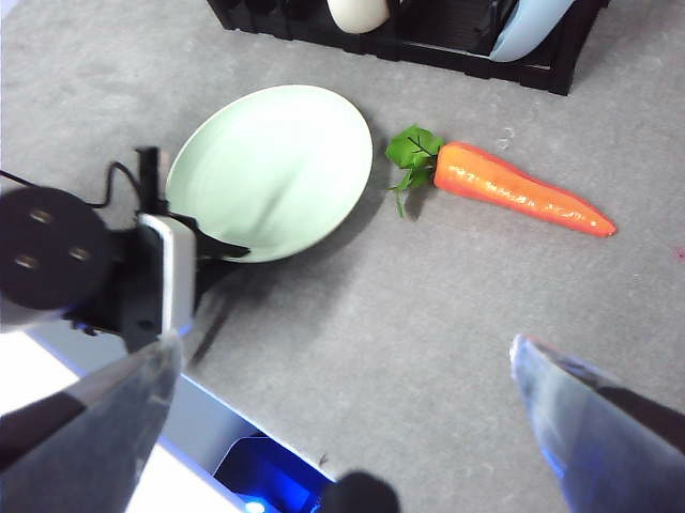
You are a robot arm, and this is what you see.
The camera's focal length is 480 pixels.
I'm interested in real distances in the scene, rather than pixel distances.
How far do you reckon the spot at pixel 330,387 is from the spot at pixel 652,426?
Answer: 299mm
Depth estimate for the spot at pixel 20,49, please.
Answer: 678mm
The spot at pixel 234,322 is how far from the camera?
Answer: 411mm
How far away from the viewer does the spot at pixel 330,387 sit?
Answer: 368mm
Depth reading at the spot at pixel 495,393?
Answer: 335mm
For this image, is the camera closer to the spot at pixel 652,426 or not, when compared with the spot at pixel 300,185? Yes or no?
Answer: yes
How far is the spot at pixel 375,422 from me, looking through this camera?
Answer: 349mm
